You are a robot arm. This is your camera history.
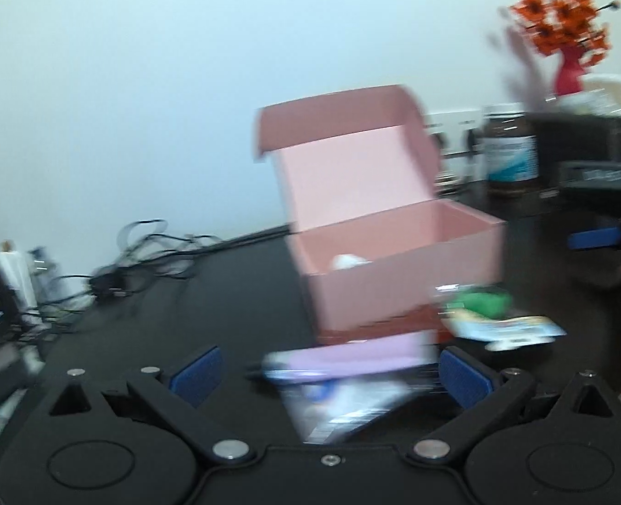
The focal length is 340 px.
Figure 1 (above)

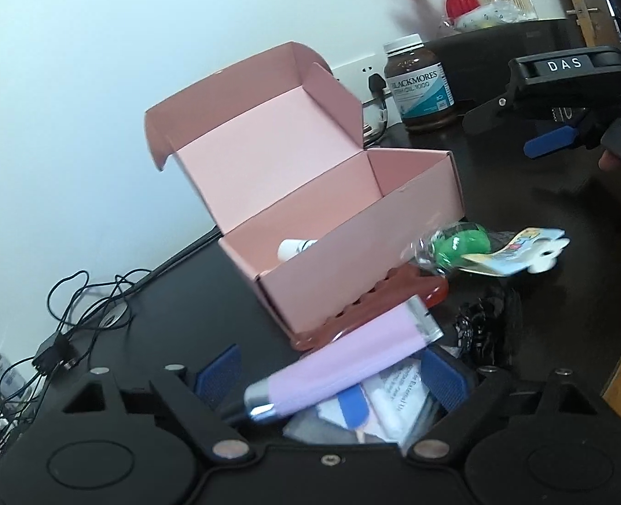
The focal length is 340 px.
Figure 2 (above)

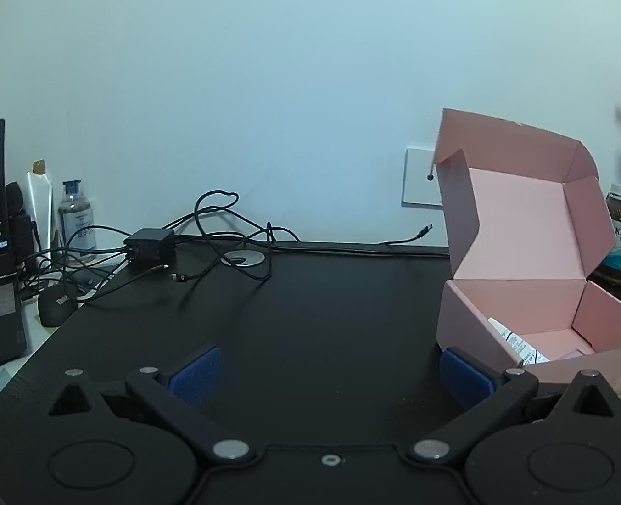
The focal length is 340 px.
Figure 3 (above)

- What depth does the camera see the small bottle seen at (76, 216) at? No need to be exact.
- 497 mm
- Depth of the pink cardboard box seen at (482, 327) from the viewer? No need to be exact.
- 196 mm
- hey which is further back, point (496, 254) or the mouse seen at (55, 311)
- The mouse seen at (55, 311)
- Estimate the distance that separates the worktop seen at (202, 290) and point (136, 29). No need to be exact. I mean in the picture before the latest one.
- 477 mm
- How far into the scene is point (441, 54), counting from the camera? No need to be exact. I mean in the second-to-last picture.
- 522 mm
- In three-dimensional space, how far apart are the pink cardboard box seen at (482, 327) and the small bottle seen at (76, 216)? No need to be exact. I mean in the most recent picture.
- 610 mm
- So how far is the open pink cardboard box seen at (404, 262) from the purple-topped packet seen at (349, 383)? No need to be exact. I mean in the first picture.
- 110 mm
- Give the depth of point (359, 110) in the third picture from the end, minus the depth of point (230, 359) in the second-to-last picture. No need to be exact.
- 253 mm
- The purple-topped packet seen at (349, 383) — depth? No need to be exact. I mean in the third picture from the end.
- 194 mm
